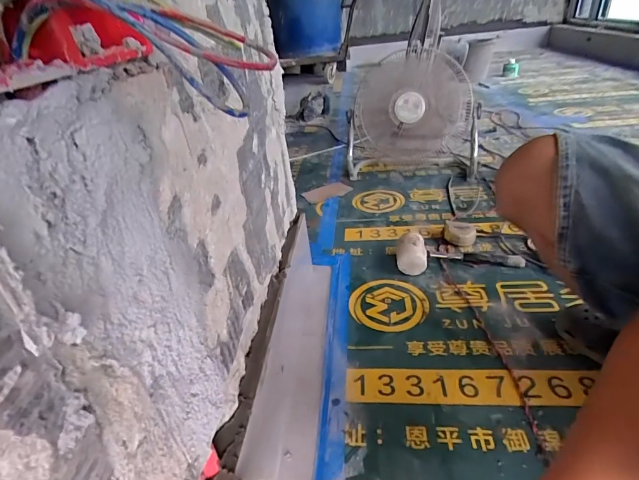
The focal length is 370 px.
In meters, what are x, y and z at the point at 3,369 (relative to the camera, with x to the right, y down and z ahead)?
(-0.132, 0.054, 0.156)

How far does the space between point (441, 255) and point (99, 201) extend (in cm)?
79.3

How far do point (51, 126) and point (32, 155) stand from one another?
0.019 metres

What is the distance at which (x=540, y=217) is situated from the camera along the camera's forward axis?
1.579ft

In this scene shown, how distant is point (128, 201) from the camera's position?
0.241m

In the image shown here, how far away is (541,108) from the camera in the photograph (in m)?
2.016

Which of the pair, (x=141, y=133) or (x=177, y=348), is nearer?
(x=141, y=133)

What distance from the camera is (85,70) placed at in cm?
20.0

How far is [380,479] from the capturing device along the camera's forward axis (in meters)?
0.522

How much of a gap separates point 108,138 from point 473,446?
1.980 feet

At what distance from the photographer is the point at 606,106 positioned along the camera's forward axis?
6.288 ft

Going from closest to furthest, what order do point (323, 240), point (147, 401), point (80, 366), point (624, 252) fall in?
point (80, 366) → point (147, 401) → point (624, 252) → point (323, 240)

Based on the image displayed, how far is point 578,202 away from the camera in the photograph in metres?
0.413

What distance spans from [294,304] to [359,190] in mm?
611

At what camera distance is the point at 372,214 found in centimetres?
113.9

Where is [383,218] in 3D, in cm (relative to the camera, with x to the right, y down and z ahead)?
(19.7, -6.6, 111.5)

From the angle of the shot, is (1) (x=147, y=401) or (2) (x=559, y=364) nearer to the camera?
(1) (x=147, y=401)

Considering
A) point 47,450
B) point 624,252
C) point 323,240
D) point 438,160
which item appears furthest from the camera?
point 438,160

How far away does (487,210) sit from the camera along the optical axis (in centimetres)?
108.7

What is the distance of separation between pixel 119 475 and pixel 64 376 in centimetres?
8.2

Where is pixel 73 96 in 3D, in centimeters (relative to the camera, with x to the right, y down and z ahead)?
(-12.9, -7.5, 19.3)

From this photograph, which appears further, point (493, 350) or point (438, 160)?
point (438, 160)

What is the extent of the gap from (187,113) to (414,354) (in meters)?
0.575
